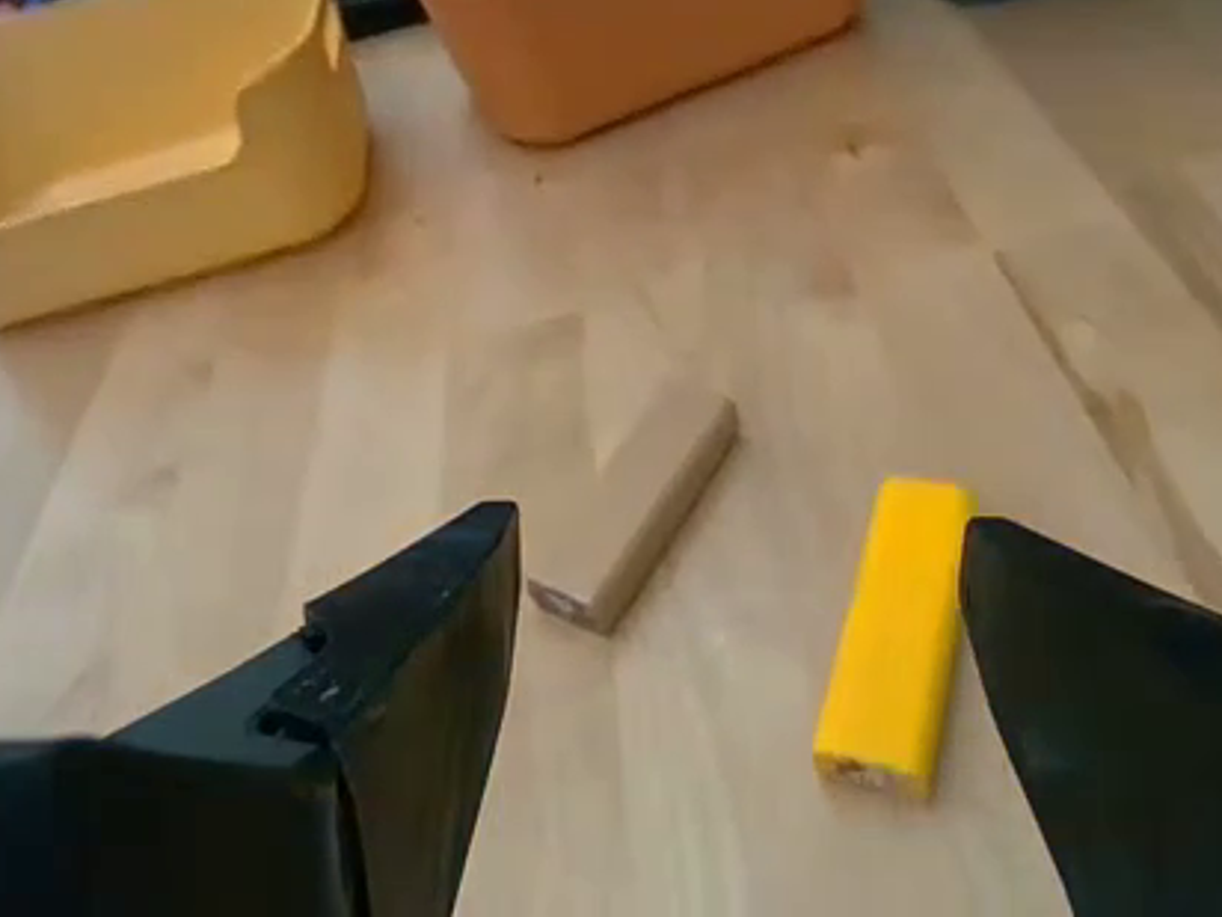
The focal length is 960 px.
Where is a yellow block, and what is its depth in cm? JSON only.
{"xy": [885, 707], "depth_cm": 20.8}
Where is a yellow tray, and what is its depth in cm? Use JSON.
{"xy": [120, 132], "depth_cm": 47.4}
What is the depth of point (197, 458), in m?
0.326
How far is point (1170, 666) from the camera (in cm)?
7.1
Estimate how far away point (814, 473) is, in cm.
27.2
